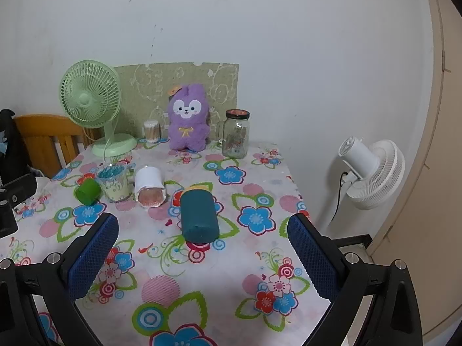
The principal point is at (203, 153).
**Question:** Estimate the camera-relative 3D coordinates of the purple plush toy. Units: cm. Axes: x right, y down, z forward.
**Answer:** (-4.6, -8.5, 64.8)

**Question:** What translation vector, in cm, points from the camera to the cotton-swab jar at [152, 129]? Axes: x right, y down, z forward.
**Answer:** (-18.6, -10.2, 72.2)

